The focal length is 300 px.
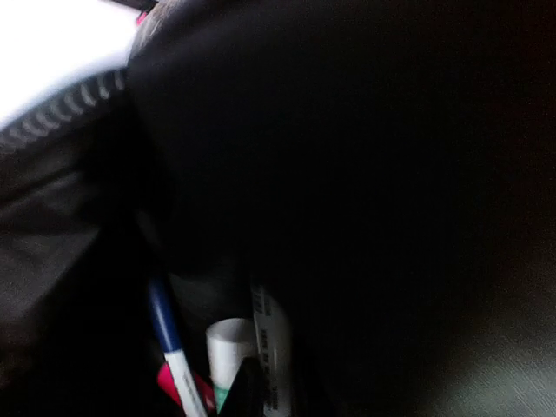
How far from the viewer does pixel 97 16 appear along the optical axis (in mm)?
378

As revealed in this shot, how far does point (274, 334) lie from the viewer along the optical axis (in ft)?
0.278

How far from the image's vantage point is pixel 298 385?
0.071m

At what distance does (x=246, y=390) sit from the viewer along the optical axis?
0.069m
